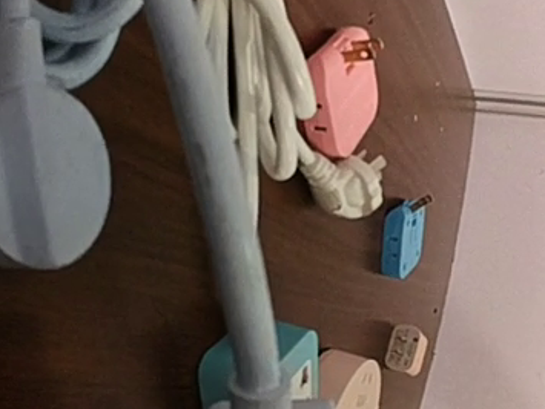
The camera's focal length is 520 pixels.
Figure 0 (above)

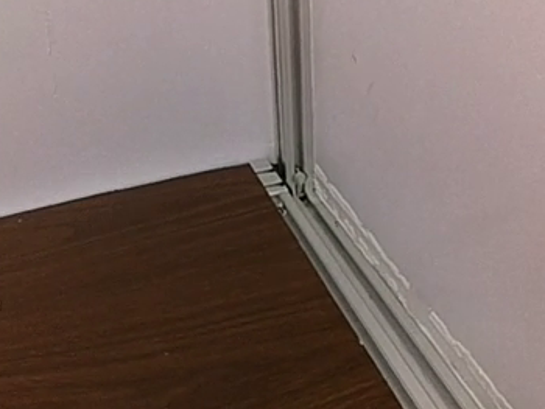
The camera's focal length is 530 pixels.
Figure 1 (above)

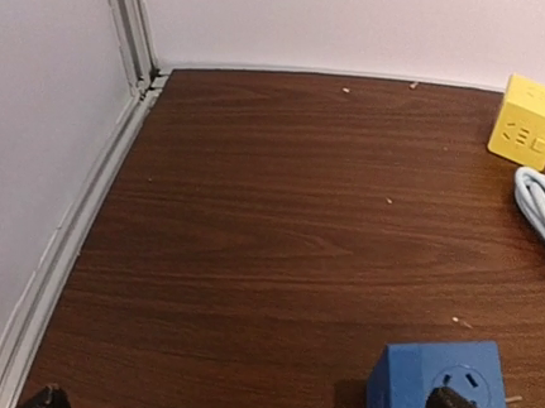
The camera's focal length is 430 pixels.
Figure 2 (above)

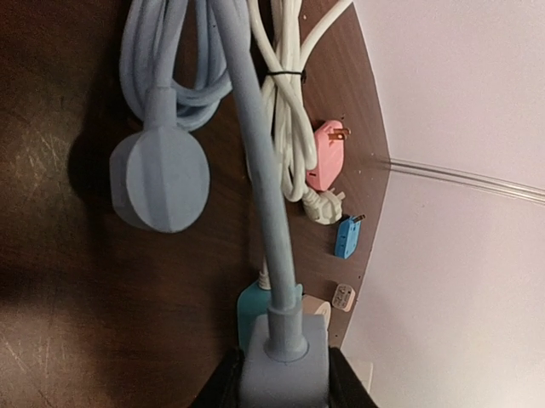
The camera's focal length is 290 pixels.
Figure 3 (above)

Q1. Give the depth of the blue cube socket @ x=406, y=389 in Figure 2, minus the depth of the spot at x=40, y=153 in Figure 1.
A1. -27.3 cm

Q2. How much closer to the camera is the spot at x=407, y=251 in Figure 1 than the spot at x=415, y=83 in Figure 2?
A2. 10.0 cm

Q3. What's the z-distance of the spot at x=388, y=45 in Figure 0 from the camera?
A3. approximately 35.2 cm

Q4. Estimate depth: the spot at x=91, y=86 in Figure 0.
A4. approximately 13.9 cm

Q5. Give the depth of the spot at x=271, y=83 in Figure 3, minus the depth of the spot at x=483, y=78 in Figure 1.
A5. -7.2 cm

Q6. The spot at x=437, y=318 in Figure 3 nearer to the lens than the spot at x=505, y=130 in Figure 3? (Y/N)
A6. N

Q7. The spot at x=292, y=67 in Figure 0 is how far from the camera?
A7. approximately 15.8 cm

